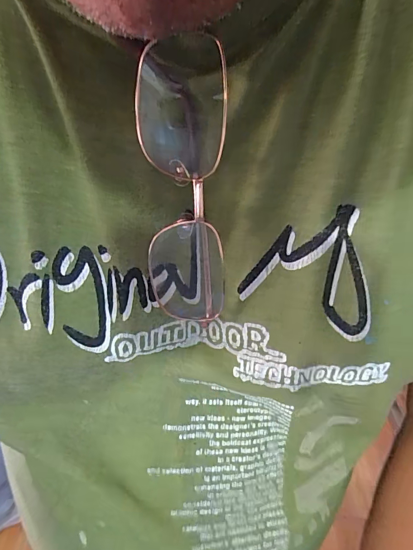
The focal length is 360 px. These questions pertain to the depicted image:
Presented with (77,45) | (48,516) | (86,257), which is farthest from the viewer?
(48,516)

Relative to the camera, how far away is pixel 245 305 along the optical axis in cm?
17.3

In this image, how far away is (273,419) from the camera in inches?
8.40

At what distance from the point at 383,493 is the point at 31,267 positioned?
0.838ft

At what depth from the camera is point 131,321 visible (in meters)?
0.174

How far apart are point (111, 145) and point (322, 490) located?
23.7 cm

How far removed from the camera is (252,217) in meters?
0.157

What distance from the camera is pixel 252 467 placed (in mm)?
216

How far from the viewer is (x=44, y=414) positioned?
0.683 ft

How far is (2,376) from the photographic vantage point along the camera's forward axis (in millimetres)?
176

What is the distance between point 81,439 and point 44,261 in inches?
4.63

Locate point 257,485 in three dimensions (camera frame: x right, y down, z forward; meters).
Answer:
(0.031, 0.129, 0.219)

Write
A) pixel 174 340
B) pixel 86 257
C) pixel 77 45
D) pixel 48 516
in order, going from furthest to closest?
pixel 48 516
pixel 174 340
pixel 86 257
pixel 77 45

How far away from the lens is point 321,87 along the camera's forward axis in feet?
0.455

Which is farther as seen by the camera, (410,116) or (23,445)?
(23,445)

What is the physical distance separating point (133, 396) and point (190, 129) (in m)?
0.150

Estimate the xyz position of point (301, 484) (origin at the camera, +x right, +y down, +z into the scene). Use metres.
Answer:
(0.061, 0.135, 0.230)

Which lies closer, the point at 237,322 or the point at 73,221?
the point at 73,221

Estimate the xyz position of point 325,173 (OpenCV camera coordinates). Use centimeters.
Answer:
(4.9, -4.2, 14.6)

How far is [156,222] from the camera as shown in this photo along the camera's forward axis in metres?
0.161

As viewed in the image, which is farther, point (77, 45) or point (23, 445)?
point (23, 445)

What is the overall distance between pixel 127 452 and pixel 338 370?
0.430ft

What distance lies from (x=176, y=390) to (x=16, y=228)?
124mm
